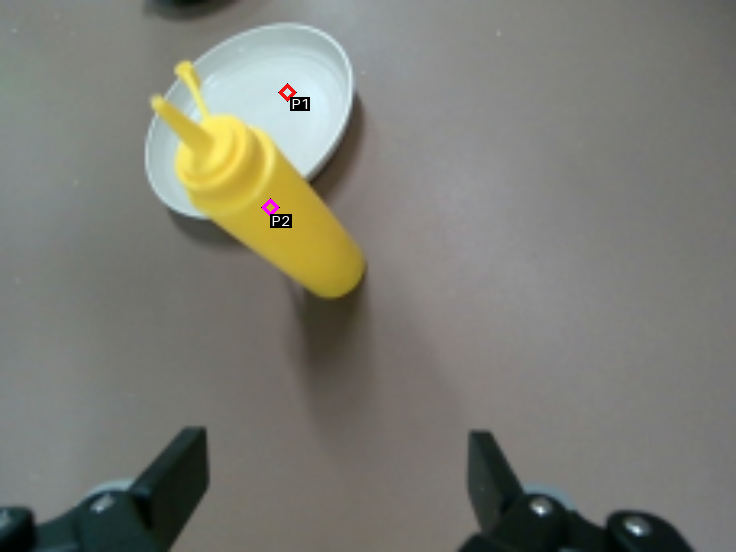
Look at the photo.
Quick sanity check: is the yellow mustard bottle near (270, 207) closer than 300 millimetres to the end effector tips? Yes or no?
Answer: yes
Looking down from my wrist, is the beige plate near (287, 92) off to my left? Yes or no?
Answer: yes
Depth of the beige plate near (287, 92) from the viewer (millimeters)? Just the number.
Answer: 398
